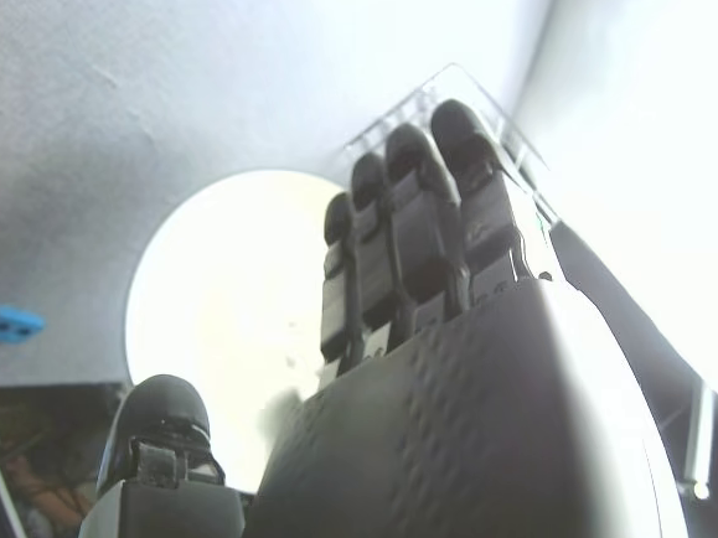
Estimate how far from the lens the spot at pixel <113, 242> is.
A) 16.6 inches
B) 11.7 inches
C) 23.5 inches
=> B
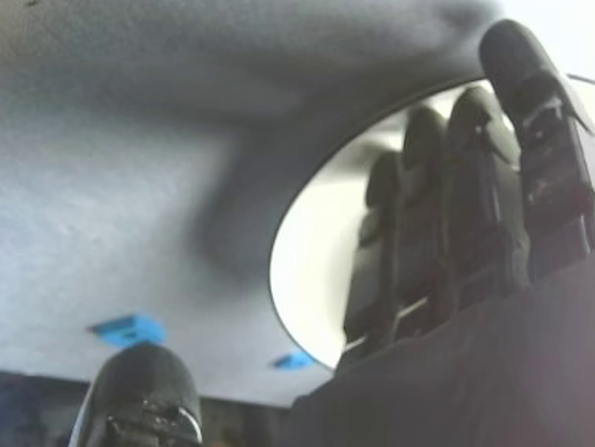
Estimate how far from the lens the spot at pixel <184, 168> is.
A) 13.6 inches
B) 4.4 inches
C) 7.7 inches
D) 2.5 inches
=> C
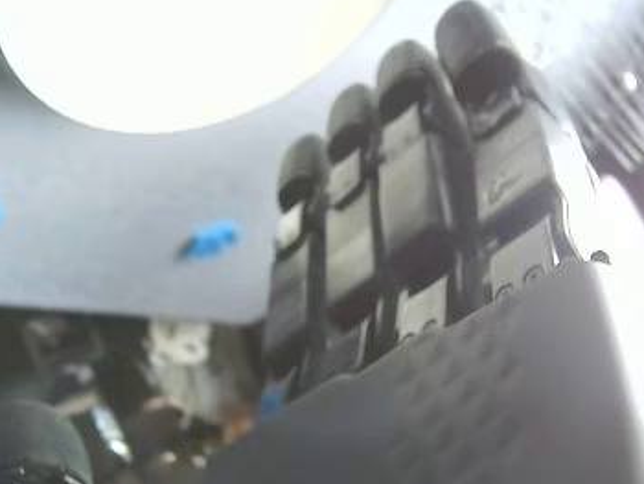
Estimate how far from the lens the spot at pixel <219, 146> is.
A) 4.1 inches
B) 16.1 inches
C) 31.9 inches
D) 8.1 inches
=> B
